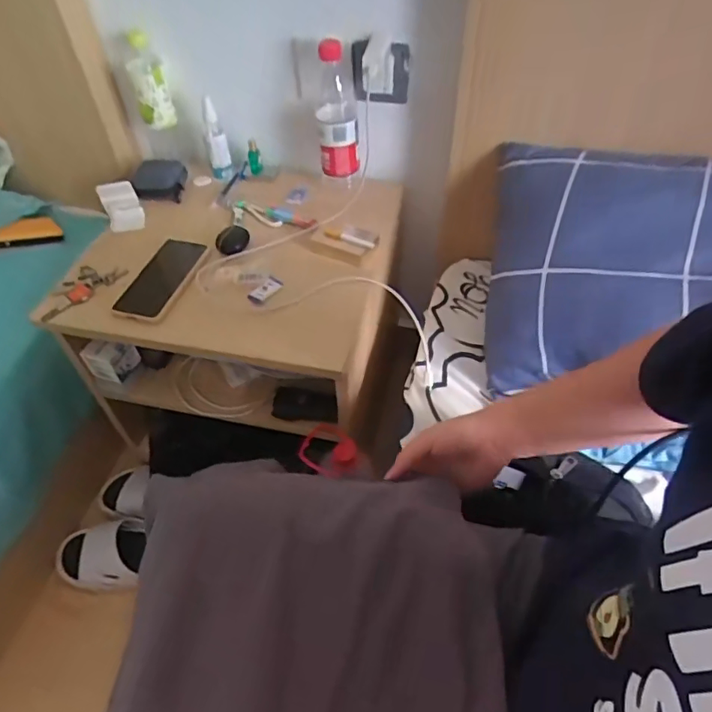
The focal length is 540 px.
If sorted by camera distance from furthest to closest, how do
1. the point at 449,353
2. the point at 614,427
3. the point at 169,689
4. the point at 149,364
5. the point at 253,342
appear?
the point at 149,364 > the point at 449,353 > the point at 253,342 > the point at 614,427 > the point at 169,689

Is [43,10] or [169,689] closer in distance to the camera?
[169,689]

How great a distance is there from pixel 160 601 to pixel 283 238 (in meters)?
0.552

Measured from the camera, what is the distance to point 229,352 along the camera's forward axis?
69.8 centimetres

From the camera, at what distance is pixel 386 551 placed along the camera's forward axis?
1.428 feet

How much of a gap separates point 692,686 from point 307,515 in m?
0.300

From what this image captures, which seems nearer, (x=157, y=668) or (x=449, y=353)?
(x=157, y=668)

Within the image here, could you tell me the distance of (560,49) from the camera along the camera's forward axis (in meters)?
0.619

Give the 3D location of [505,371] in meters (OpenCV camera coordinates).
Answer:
(0.197, 0.020, 0.720)

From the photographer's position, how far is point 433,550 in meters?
0.436

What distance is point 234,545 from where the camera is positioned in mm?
444

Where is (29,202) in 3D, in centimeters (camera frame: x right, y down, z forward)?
(-63.3, -29.7, 104.5)

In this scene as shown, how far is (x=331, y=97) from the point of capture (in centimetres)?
84.1

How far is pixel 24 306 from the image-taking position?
88.6cm

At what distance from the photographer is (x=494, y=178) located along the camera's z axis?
77.0cm

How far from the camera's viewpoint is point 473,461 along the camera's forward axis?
527 mm

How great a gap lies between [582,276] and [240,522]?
488 mm

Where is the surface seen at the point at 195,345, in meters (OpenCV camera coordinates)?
(-0.210, -0.014, 0.706)

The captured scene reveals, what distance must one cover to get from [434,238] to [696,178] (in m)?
0.356

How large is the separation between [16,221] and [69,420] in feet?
1.228

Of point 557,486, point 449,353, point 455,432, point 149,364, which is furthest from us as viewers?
point 149,364

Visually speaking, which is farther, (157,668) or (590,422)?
(590,422)

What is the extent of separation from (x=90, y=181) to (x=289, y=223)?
0.491 m
